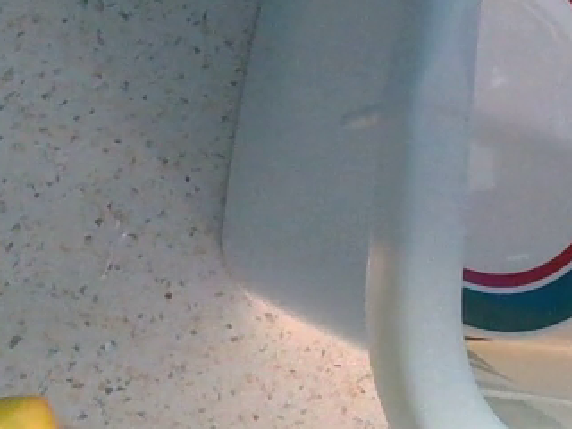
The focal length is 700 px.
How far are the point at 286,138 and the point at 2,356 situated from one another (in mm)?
126

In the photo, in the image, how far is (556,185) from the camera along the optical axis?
0.297 metres

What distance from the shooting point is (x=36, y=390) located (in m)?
0.261

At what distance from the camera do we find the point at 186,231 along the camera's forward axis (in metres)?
0.281

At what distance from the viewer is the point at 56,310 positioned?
263mm

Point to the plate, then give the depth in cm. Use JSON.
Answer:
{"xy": [562, 115], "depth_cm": 30.0}

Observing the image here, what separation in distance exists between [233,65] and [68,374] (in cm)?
13.2

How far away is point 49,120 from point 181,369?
0.105m

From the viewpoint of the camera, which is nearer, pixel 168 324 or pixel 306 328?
pixel 168 324

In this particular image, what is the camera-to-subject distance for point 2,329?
25.7 cm

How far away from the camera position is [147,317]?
275 millimetres

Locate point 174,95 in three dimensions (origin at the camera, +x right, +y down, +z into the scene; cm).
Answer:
(-4.2, -4.6, 27.8)

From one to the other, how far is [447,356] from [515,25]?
0.219 meters

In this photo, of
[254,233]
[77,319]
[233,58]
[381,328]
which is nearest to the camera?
[381,328]

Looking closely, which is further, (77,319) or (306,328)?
(306,328)

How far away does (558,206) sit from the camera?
295 millimetres

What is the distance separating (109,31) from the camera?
0.884ft

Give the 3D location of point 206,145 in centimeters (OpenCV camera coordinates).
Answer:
(-3.1, -2.8, 28.4)
